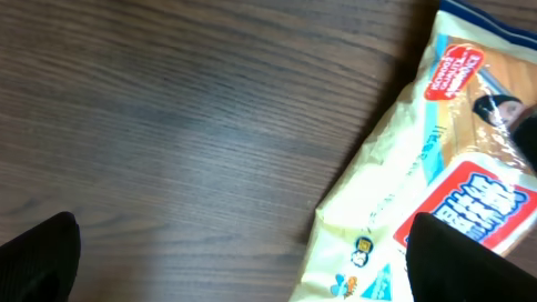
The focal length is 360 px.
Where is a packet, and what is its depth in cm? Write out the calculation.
Position in the image: (438, 164)
Endpoints: (367, 138), (527, 230)
Apparent size = √((527 - 367)² + (230 - 138)²) = 185 px
Real size ≈ 9.7 cm
Depth = focal length × real size / apparent size = 360 × 9.7 / 185 = 18.9 cm
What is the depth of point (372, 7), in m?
0.187
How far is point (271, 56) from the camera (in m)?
0.200
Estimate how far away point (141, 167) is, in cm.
23.6
